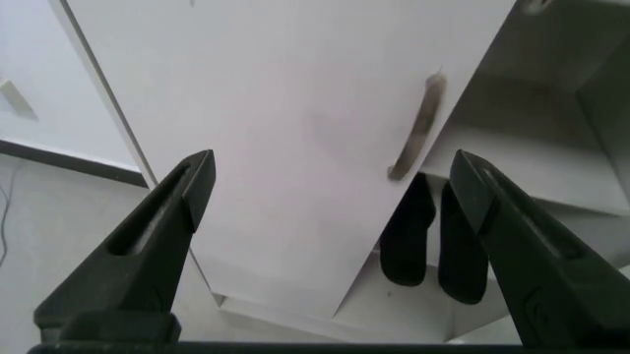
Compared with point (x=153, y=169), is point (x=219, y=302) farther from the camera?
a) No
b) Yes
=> b
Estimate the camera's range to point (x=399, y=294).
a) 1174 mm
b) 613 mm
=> b
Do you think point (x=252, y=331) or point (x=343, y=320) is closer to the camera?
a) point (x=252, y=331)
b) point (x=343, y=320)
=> b
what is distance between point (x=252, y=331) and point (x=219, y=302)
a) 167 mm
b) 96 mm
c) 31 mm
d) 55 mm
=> b
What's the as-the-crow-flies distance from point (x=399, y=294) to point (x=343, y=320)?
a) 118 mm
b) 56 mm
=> a
